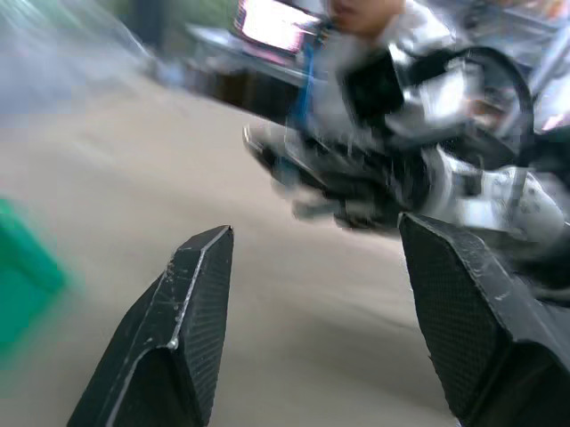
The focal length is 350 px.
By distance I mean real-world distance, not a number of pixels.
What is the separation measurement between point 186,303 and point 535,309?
0.061 metres

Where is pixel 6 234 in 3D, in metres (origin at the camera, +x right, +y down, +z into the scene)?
(-0.129, 0.009, 0.160)

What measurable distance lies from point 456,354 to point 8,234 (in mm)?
187

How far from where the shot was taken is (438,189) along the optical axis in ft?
0.644

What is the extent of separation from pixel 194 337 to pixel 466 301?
5.1 cm

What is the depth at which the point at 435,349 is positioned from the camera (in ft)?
0.253

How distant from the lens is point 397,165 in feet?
0.642

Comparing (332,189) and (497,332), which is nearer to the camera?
(497,332)

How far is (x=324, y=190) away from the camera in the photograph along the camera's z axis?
200 mm

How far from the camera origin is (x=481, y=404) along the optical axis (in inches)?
2.46

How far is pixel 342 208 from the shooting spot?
0.666ft

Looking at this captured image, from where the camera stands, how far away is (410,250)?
3.76 inches

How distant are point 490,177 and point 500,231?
3.8 cm

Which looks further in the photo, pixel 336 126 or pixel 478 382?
pixel 336 126

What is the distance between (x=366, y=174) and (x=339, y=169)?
15mm

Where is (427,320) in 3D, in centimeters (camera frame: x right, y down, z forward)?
(3.3, 2.5, 8.1)

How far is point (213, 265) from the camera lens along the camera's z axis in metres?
0.079

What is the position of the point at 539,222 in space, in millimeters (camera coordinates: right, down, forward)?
(165, 5, 225)

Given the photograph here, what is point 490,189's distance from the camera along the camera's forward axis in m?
0.218

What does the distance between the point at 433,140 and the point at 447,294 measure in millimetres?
136

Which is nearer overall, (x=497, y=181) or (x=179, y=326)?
(x=179, y=326)
